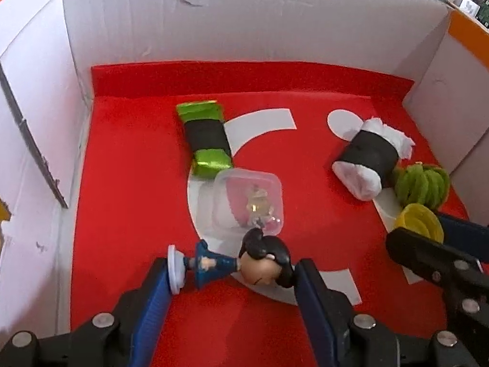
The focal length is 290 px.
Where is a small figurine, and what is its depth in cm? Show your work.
Location: (263, 261)
Edges: (168, 264), (290, 256)
Span in pixels = sqrt((290 - 168)^2 + (264 - 256)^2) = 122 px
Real span ≈ 4.8 cm
Depth = focal length * real span / span in pixels = 290 * 4.8 / 122 = 11.4 cm
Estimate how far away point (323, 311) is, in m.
0.081
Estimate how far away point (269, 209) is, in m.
0.143
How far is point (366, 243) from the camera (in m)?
0.147
